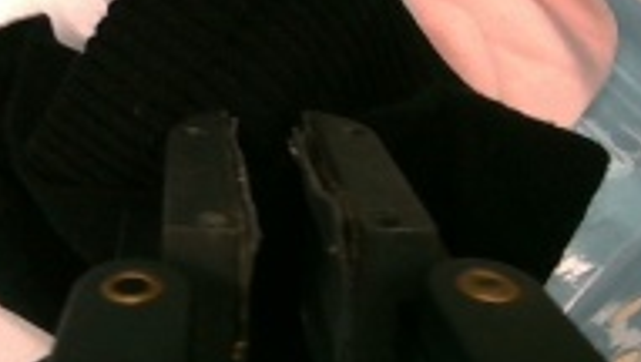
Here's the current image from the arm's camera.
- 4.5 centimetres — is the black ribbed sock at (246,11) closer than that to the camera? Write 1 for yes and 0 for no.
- 0
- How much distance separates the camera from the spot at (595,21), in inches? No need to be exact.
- Around 7 inches.
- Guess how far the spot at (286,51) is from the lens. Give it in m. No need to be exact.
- Around 0.11 metres.
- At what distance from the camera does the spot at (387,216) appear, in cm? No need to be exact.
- Around 8 centimetres.
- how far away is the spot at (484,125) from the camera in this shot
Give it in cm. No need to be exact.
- Around 12 centimetres.
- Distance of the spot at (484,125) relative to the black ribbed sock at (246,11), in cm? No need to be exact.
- Around 4 centimetres.
